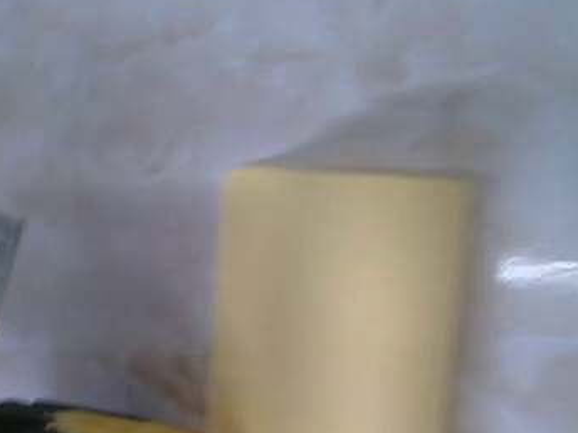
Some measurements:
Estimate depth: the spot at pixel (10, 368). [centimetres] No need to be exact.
27 centimetres.

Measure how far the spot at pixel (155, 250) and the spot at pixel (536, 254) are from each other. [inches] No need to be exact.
5 inches.

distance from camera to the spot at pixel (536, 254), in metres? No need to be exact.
0.17 metres.

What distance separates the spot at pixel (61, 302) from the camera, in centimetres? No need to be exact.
25 centimetres.

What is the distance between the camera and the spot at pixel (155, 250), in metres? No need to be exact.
0.23 metres.

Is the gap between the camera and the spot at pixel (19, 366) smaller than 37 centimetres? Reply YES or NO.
YES.

